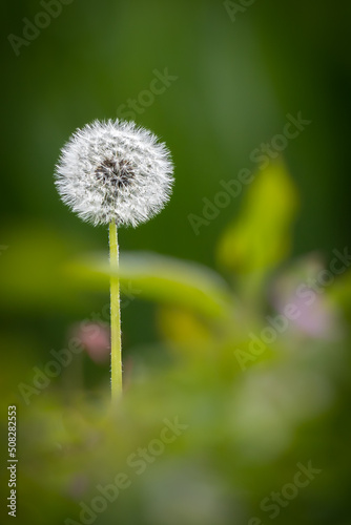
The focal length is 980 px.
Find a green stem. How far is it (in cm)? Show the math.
Pixel: (116, 315)
Edge pixels: (114, 223), (116, 399)
Size in the image = sqrt((116 - 114)^2 + (399 - 223)^2) = 176 px
Real size: about 6.0 cm
Depth = focal length * real size / size in the image = 980 * 6.0 / 176 = 33.4 cm
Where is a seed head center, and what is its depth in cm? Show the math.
Pixel: (115, 172)
Edge pixels: (95, 171), (133, 174)
Size in the image = sqrt((133 - 95)^2 + (174 - 171)^2) = 38 px
Real size: about 1.6 cm
Depth = focal length * real size / size in the image = 980 * 1.6 / 38 = 41.3 cm
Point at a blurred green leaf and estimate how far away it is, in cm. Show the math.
Pixel: (162, 281)
Edge pixels: (71, 265), (231, 296)
Size in the image = sqrt((231 - 71)^2 + (296 - 265)^2) = 163 px
Real size: about 5.6 cm
Depth = focal length * real size / size in the image = 980 * 5.6 / 163 = 33.7 cm
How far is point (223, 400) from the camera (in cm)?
25.9
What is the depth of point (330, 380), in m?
0.246
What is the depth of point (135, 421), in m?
0.253
